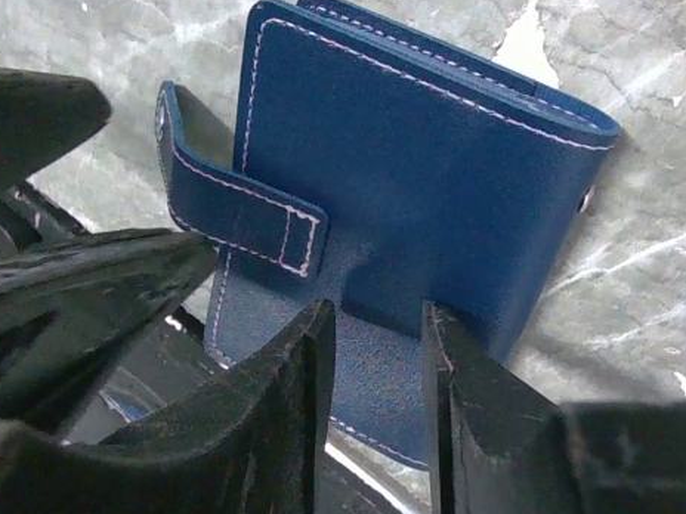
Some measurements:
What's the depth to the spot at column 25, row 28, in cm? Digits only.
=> 21.7
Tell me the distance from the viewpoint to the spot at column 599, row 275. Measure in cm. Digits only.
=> 13.7
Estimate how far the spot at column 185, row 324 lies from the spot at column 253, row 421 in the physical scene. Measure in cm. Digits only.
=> 15.5
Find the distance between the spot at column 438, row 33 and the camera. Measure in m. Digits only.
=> 0.136
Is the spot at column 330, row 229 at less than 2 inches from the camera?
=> no
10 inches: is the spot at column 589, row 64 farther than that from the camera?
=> no
